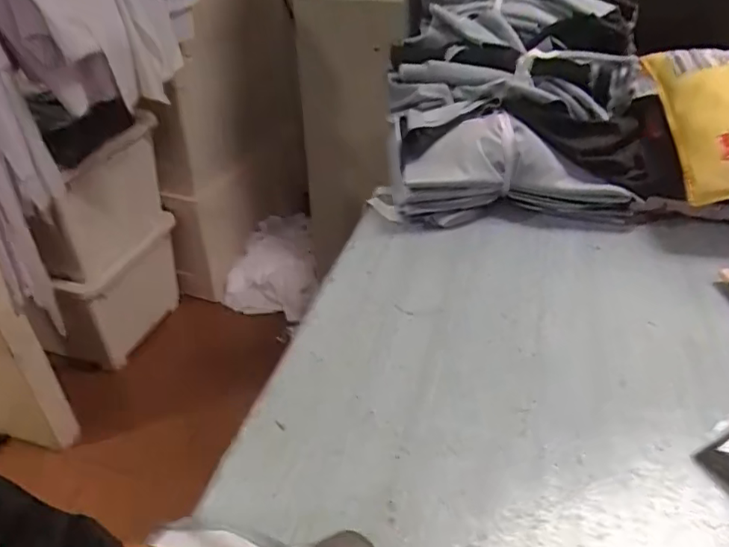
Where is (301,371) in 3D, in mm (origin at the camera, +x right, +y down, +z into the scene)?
(-58, 89, 519)

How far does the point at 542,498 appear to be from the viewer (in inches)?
16.15

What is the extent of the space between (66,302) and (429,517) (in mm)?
1282

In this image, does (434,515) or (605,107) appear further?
(605,107)

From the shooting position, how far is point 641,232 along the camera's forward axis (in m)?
0.717

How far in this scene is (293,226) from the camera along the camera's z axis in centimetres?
198.2

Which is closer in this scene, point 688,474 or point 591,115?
point 688,474

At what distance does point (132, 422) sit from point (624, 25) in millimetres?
1342

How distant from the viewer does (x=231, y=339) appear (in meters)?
1.502

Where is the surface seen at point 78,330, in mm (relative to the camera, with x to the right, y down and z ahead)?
(-740, 148, 1472)

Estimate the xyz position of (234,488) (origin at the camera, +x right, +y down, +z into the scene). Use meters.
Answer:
(-0.096, 0.158, 0.419)

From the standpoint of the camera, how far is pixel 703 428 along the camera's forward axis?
1.496ft

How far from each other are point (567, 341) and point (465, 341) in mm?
95

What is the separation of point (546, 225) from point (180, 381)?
104.6 centimetres

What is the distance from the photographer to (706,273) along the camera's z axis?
643 mm

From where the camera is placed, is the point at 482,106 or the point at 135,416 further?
the point at 135,416

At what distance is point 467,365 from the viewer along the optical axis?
519 mm

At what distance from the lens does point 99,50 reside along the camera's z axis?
1.142 metres

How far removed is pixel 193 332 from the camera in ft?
5.072

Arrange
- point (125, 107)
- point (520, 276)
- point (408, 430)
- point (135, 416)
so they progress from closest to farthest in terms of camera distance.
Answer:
1. point (408, 430)
2. point (520, 276)
3. point (125, 107)
4. point (135, 416)

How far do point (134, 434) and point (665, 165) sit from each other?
127.5 centimetres

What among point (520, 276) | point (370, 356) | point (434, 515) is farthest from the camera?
point (520, 276)

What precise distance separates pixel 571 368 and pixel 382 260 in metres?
0.244
